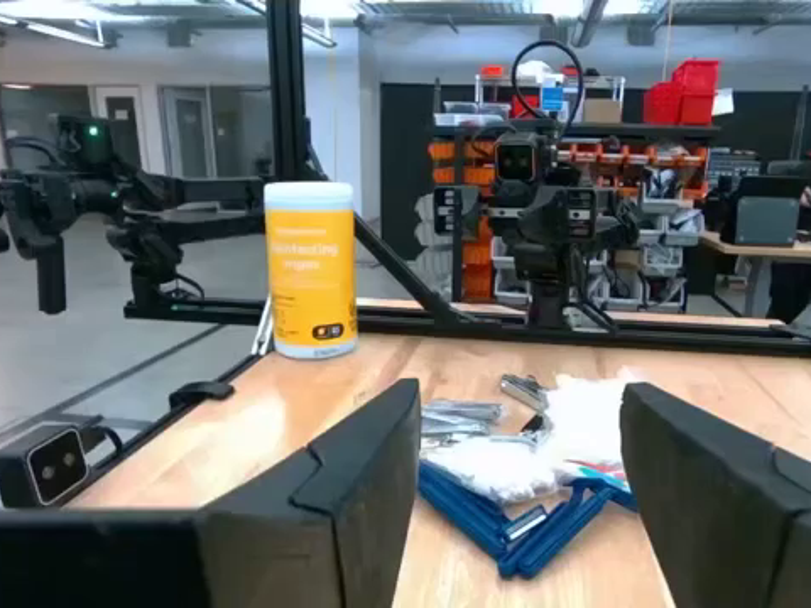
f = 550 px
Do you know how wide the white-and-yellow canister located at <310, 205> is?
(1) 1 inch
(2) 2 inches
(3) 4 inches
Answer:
(3)
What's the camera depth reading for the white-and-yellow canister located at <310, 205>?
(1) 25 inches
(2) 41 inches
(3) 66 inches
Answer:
(1)
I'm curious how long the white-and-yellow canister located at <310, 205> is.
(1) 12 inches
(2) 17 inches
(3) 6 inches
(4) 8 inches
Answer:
(4)
